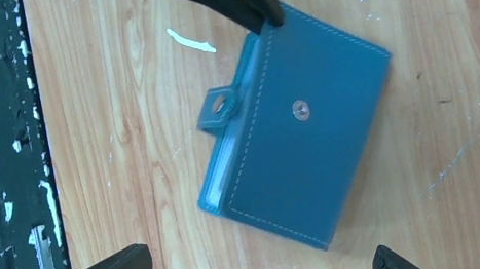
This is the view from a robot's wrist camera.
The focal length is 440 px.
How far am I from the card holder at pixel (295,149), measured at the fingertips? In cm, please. Around 5.8 cm to the card holder at pixel (295,149).
